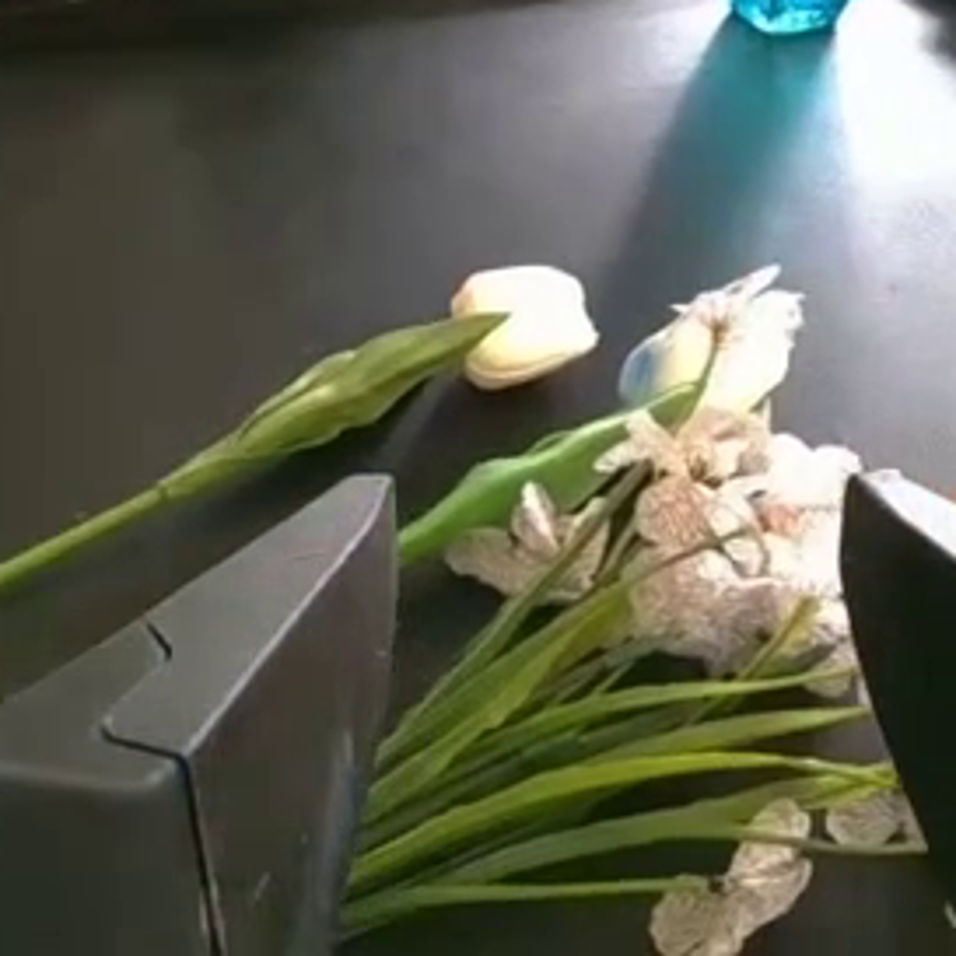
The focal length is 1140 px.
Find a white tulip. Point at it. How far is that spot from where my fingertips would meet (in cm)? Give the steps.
Where the fingertips would meet: at (641, 520), depth ≈ 10.9 cm
White tulip: at (527, 327), depth ≈ 32.2 cm
Ahead = object depth − fingertip depth = 32.2 − 10.9 = 21.3 cm
Right of the fingertips ≈ -1.2 cm
Down from the fingertips ≈ -1.8 cm
Total distance = √(ahead² + right² + down²) = √(21.3² + (-1.2)² + (-1.8)²) = 21.4 cm
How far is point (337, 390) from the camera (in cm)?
30.5
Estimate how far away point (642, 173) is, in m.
0.437
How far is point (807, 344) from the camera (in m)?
0.352
